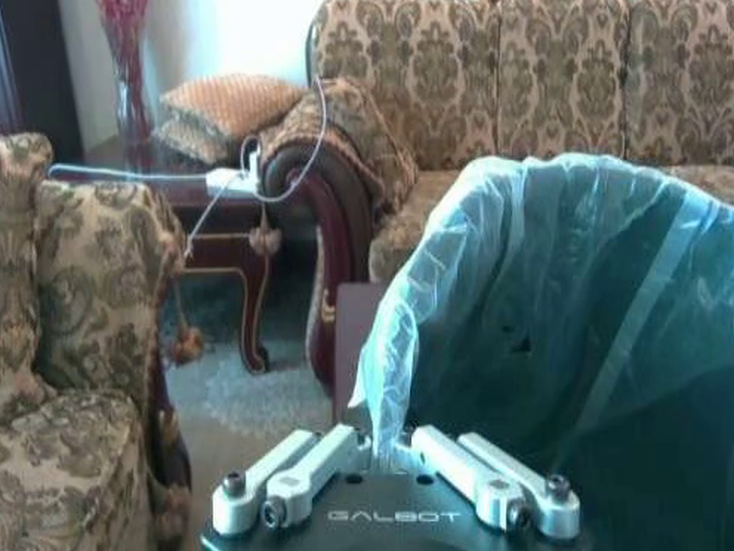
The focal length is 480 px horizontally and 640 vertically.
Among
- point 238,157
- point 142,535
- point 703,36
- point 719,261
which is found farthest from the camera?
point 703,36

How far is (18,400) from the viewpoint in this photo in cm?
79.3

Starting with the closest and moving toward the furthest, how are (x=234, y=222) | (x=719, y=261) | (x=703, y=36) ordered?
1. (x=719, y=261)
2. (x=234, y=222)
3. (x=703, y=36)

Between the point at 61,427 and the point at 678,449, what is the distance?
2.805 feet

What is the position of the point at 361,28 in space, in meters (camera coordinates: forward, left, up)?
(1.833, 0.018, 0.711)

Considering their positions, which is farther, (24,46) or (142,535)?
(24,46)

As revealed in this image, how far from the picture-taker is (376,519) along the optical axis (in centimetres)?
13.1

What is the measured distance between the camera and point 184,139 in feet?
5.791

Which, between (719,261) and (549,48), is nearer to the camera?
(719,261)

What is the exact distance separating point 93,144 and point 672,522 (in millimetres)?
2470

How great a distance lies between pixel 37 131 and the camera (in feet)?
6.060

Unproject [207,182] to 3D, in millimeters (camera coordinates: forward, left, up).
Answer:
(1551, 517, 226)

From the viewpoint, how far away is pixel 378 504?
138 millimetres

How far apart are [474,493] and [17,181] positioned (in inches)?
38.95

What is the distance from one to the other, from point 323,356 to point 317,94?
630 mm

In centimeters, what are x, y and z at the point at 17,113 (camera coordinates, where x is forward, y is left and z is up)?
(176.9, 132.4, 46.0)

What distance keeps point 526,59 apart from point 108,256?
1.611 meters

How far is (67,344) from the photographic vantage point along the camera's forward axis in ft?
2.891

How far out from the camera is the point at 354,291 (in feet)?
3.341

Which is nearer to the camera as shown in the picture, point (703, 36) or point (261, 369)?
point (261, 369)

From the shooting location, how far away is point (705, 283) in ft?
0.770

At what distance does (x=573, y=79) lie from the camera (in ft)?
6.211

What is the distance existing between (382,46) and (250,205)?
75.5cm
